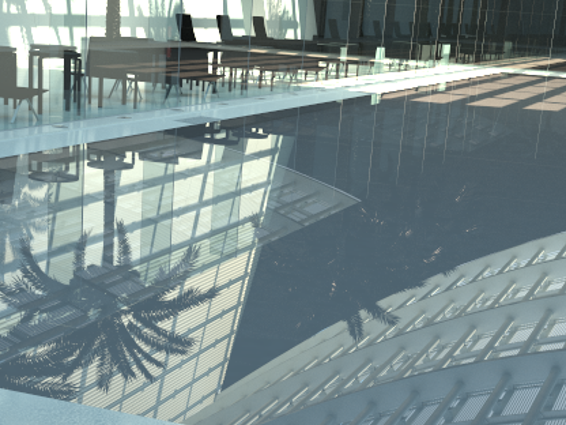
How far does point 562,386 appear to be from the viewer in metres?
5.52

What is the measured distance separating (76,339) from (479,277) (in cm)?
311

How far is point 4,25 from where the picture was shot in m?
13.4

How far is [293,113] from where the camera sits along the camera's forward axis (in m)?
18.8

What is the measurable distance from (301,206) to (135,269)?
3.03 meters

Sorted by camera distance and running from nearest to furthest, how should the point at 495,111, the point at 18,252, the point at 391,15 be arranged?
the point at 18,252
the point at 495,111
the point at 391,15

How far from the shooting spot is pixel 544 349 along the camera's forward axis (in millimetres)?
6142

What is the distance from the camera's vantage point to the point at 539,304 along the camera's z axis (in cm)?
715

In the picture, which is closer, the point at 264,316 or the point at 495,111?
the point at 264,316

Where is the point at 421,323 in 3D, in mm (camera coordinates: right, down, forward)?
(752, 606, 6488)

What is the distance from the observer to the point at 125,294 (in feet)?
21.8

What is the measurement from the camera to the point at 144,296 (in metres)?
6.64

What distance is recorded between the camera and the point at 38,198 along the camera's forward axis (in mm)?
9606

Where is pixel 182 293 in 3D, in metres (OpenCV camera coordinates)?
(-0.57, 0.46, 6.77)

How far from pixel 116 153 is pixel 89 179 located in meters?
1.94

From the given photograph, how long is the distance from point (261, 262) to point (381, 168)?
5.41 meters

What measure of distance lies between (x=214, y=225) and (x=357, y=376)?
3.70 metres

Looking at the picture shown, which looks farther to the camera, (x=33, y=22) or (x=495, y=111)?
(x=495, y=111)

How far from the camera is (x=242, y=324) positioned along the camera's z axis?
20.3 ft

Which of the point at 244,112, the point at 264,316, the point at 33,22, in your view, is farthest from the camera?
the point at 244,112

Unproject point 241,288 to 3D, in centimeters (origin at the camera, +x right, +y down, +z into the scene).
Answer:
(-24, 45, 701)

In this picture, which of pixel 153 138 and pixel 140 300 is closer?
pixel 140 300

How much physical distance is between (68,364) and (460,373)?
183 centimetres
